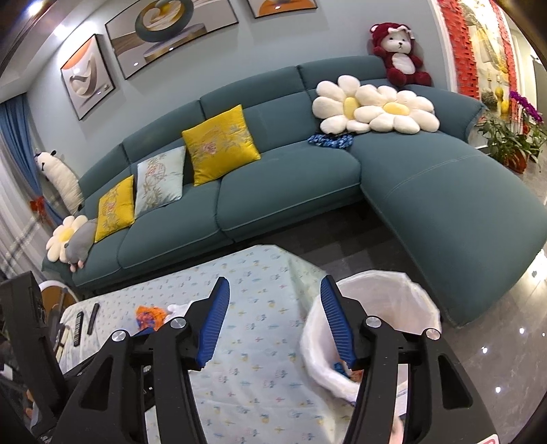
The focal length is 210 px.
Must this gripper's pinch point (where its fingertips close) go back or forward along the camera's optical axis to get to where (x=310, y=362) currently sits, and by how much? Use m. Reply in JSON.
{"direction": "forward", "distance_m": 0.167}

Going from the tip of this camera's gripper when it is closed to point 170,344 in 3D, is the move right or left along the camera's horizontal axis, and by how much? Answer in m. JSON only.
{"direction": "left", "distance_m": 0.041}

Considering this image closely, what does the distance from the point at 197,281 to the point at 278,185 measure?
1.813 ft

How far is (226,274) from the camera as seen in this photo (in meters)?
0.563

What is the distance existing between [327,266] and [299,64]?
1405 mm

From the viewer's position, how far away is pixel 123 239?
1102 millimetres

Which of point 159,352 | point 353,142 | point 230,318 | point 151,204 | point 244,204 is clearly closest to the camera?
point 159,352

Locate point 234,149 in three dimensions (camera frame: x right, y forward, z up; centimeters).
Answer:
(-22.9, 113.5, 45.7)

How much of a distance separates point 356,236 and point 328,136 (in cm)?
59.2

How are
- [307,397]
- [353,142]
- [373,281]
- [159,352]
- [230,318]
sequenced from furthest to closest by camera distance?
[353,142] > [230,318] > [373,281] > [307,397] > [159,352]

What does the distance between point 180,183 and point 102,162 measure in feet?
3.074

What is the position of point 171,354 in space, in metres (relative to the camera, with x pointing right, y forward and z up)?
(-0.038, 0.061, -0.045)

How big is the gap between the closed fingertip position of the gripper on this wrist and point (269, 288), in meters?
0.372

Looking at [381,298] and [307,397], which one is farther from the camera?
[381,298]

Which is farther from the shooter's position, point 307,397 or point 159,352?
point 307,397

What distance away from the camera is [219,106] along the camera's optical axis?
4.030 feet

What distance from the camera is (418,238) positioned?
0.536m

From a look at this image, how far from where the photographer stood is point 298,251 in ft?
3.746

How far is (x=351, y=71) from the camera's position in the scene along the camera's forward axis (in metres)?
1.135

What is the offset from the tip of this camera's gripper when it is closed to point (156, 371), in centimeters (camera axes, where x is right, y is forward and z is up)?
(-4.1, -7.7, -1.2)

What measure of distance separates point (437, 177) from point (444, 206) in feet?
0.526

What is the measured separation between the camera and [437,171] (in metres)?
0.616

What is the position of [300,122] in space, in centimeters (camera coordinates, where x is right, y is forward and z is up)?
(16.5, 123.8, 68.8)

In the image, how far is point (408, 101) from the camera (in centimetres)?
94.8

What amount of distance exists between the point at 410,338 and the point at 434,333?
0.038ft

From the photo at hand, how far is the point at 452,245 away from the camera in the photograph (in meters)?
0.425

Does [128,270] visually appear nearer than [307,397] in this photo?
No
